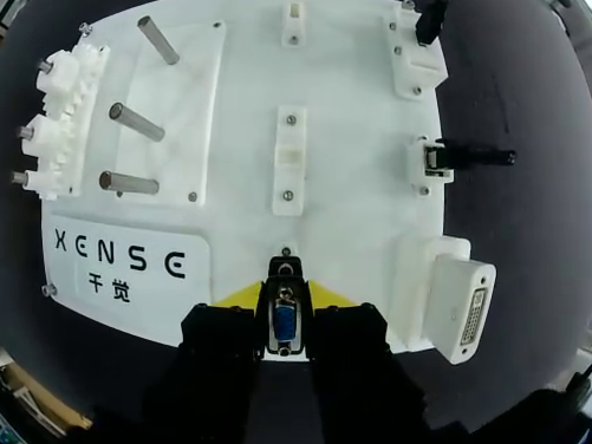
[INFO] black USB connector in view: Y
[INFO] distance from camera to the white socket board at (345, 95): 12.8 cm
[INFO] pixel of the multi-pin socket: (470, 318)
